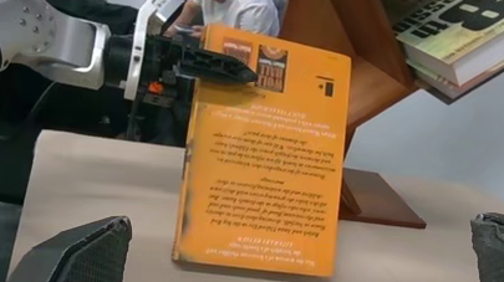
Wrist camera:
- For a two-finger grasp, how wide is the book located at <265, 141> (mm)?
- Roughly 160 mm.
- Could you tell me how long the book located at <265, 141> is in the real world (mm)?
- Approximately 242 mm.
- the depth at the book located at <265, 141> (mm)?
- It's about 496 mm away.
